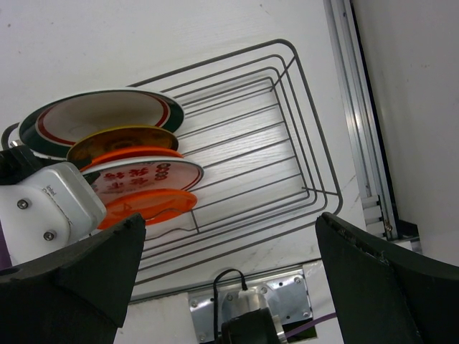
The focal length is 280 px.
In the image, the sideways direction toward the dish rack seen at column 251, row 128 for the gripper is right.
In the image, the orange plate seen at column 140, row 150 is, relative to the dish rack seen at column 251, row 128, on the left.
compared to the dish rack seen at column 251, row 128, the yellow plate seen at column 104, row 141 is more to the left in this shot.
